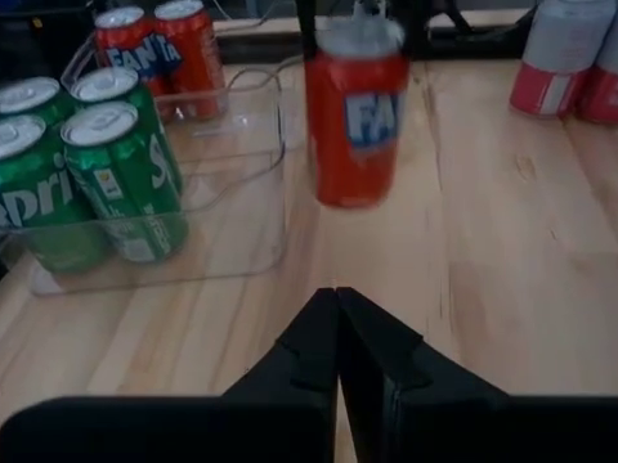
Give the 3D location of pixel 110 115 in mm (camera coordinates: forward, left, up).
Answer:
(299, 146, 85)

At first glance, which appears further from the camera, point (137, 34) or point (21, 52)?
point (21, 52)

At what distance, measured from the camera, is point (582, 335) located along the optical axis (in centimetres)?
29.3

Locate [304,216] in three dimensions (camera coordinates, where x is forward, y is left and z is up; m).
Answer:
(0.394, 0.005, 0.014)

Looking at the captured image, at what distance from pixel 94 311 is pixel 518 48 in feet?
2.031

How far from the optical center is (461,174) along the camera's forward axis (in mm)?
422

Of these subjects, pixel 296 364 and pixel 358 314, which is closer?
pixel 296 364

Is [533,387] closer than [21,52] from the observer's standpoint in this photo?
Yes

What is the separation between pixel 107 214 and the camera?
1.004 feet

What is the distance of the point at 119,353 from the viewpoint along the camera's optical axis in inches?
11.93

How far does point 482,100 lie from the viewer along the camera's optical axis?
1.702 feet

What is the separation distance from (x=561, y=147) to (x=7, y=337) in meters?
0.547

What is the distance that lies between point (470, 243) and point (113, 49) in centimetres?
42.4

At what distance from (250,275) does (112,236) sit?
112 millimetres

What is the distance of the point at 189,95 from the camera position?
19.63 inches

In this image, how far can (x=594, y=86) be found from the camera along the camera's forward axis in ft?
1.466

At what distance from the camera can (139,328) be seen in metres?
0.317
